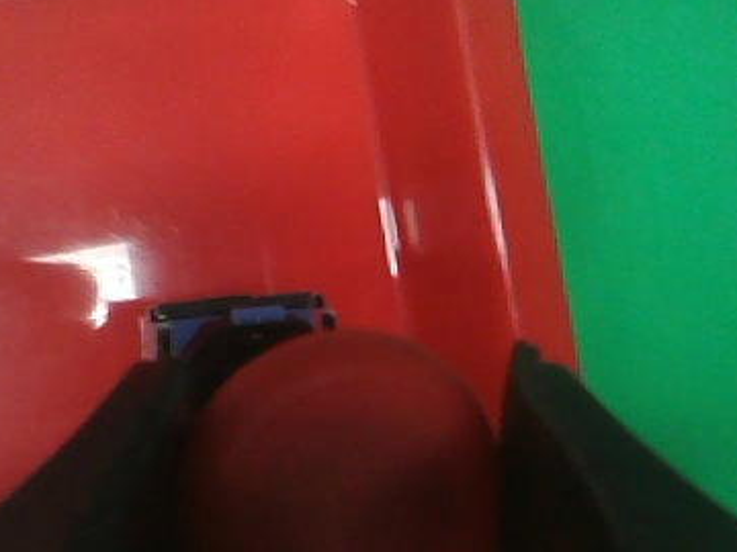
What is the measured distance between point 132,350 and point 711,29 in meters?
0.163

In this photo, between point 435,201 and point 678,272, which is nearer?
point 435,201

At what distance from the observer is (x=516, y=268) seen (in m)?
0.198

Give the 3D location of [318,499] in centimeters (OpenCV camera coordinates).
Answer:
(-0.5, 2.3, 10.7)

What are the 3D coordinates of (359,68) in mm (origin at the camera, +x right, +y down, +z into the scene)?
(-2, -46, 221)

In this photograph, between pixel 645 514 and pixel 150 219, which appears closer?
pixel 645 514

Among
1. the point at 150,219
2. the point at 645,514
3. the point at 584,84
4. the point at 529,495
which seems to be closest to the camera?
the point at 645,514

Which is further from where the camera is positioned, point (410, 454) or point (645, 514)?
point (410, 454)

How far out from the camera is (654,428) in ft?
0.798

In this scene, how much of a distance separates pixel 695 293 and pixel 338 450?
6.48 inches

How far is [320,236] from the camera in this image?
0.217m

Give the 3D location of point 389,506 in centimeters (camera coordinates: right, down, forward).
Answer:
(0.2, 2.4, 10.8)

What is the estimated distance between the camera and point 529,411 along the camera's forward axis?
108 millimetres

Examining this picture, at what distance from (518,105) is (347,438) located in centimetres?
11.0

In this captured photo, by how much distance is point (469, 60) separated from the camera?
197mm

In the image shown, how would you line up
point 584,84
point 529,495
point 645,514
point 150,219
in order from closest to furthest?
point 645,514 → point 529,495 → point 150,219 → point 584,84

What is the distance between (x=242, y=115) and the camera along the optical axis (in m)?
0.213

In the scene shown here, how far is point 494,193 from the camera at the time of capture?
7.78 inches

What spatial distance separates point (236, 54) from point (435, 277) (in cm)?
6.4

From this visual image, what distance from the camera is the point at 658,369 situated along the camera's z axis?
0.802 ft

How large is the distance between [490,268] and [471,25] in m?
0.049

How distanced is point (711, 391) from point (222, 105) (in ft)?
0.447

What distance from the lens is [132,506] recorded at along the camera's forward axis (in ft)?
0.305
